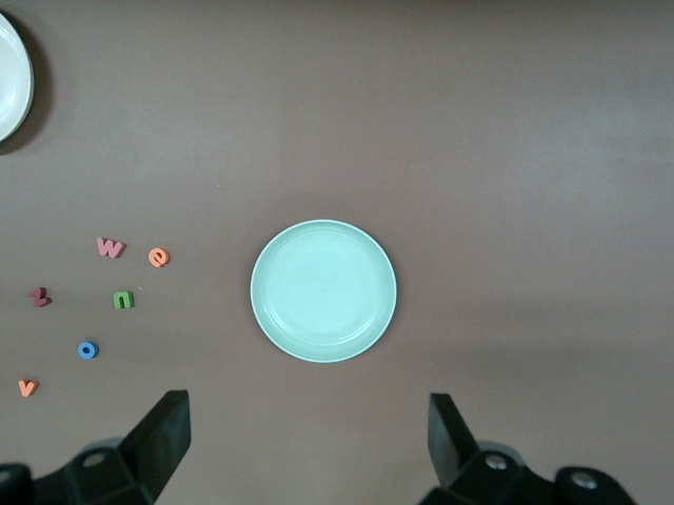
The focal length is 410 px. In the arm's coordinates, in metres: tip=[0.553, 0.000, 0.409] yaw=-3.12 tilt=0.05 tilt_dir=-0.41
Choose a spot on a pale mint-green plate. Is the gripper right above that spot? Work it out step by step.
Pale mint-green plate: pixel (323, 278)
Going straight down, the gripper lands at: (341, 269)
Error right in the image ~ -0.025 m
Error up in the image ~ -0.012 m
Image right, in the arm's axes = (cos(yaw), sin(yaw)) = (cos(-3.12), sin(-3.12)) = (-1.000, -0.022)
Image up, in the arm's axes = (-sin(yaw), cos(yaw)) = (0.022, -1.000)
Move = error right * image right + error up * image up = -0.025 * (-1.000, -0.022) + (-0.012) * (0.022, -1.000) = (0.025, 0.013) m
Target = tip + move = (0.553, 0.000) + (0.025, 0.013) = (0.578, 0.013) m
Length of the move = sqrt(0.025**2 + 0.013**2) = 0.028 m
Lined up (within 0.02 m)? 0.028 >= 0.02, so no
